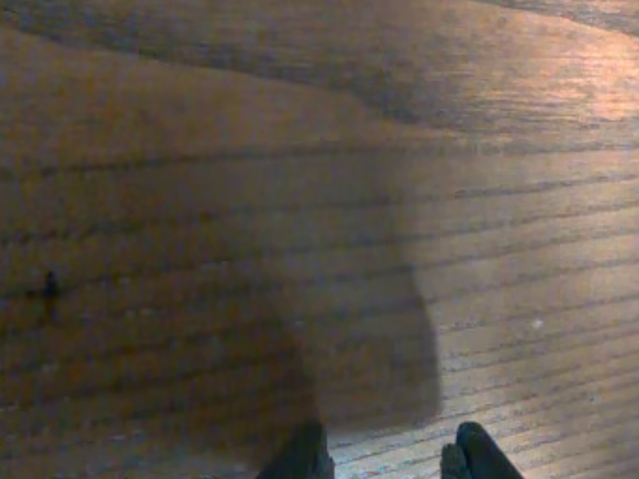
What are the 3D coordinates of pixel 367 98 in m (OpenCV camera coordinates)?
(0.008, -0.022, 0.094)

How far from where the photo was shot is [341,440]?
0.331 ft

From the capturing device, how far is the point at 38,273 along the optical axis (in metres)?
0.084

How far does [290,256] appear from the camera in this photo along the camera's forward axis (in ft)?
0.307

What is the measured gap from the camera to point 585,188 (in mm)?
108

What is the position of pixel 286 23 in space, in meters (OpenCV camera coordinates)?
(-0.004, -0.031, 0.088)

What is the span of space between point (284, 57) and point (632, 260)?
7.7cm

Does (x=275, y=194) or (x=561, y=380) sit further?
(x=561, y=380)

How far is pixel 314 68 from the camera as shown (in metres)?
0.090

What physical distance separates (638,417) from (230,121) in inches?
4.00

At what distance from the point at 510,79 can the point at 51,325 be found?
79 millimetres

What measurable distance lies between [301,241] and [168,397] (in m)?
0.030

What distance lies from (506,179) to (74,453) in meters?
0.079

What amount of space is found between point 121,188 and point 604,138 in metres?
0.083

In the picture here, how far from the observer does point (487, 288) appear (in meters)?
0.105

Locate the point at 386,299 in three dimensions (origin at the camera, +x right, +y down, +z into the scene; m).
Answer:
(0.011, 0.010, 0.100)

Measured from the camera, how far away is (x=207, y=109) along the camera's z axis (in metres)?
0.087

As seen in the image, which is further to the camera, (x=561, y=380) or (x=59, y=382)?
(x=561, y=380)

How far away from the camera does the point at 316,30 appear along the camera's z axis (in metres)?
0.090

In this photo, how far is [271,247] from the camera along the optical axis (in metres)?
0.093

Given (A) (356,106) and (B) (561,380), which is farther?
(B) (561,380)
